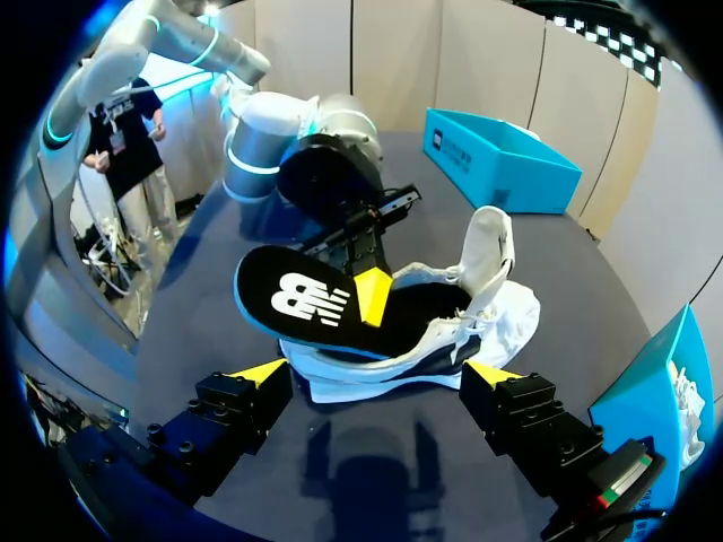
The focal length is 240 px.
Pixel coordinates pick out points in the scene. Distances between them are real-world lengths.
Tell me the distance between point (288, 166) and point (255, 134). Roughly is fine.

0.13 metres

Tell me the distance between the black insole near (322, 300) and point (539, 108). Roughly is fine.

2.18 metres

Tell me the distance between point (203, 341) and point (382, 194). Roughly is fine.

0.29 metres

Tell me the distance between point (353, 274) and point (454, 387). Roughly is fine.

0.16 metres

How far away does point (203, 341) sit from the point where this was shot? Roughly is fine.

0.25 metres

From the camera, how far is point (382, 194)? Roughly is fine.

0.21 metres

